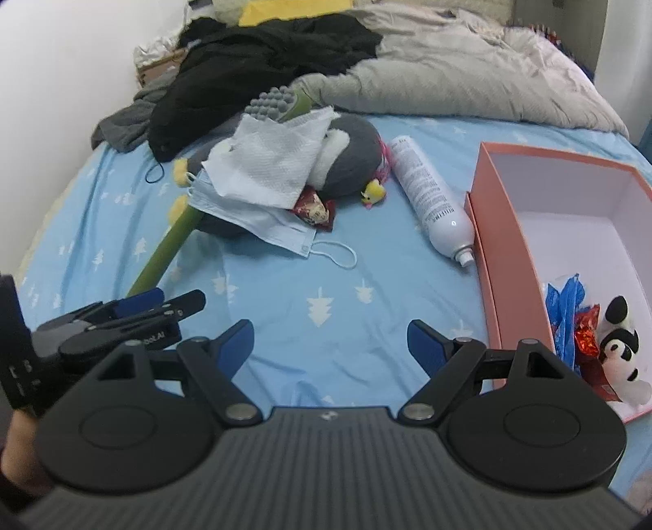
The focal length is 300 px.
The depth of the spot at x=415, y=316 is 32.8 centimeters.
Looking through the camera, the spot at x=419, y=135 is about 53.0 centimeters away.
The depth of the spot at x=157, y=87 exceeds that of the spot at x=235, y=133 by 48.5 centimeters.
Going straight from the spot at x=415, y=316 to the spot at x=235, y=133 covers 31.3 centimeters.
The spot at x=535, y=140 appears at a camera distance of 50.0 centimeters.
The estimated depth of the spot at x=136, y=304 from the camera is 24.2 centimeters.
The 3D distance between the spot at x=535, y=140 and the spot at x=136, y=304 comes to 72.6 centimeters.
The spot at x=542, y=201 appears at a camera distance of 37.6 centimeters.
